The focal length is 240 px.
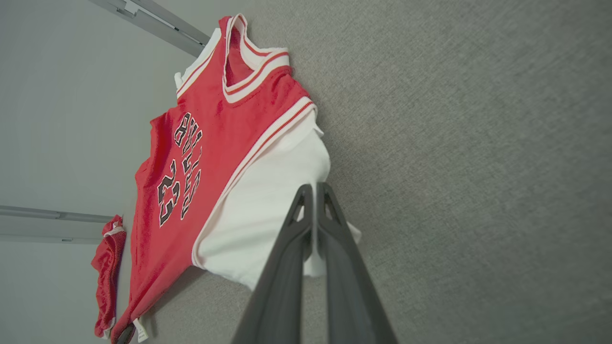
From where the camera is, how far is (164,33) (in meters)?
0.624

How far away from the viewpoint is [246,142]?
210 millimetres

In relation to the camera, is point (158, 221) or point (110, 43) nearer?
point (158, 221)

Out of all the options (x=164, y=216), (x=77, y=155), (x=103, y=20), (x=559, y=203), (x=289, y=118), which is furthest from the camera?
(x=77, y=155)

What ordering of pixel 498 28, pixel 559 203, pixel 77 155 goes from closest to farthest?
pixel 559 203, pixel 498 28, pixel 77 155

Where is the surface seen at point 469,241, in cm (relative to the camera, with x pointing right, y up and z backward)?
(7.9, -3.3, -11.2)

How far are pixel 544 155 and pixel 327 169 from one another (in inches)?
3.95

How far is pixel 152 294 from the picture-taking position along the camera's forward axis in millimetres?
285

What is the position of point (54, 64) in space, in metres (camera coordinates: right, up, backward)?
(-0.661, 0.286, -0.583)

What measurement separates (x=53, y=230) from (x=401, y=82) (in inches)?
56.98

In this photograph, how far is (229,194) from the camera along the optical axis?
18.9 centimetres

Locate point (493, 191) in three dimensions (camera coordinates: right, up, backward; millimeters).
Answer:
(87, -9, -108)

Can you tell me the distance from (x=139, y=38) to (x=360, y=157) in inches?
29.55

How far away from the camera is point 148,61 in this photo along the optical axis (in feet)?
2.178

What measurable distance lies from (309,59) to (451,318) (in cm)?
20.4

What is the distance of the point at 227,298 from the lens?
0.737 feet

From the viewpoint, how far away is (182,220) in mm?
283

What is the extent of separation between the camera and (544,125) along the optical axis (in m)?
0.099

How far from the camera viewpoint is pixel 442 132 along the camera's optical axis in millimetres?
124

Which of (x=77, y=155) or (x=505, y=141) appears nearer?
(x=505, y=141)

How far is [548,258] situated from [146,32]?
2.755 feet

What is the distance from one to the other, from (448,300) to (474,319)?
0.012 m
